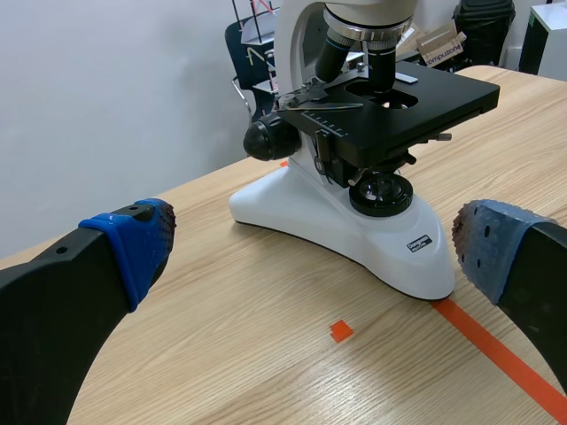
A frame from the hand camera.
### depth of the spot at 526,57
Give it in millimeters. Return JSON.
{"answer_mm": 1740}

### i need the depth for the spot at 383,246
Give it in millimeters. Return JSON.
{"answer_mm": 337}

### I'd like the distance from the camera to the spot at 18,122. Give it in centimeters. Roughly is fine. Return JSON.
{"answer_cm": 122}

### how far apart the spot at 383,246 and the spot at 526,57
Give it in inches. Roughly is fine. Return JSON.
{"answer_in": 78}

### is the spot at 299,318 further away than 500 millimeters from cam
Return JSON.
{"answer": false}

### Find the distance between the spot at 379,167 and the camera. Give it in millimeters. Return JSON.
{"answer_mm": 316}

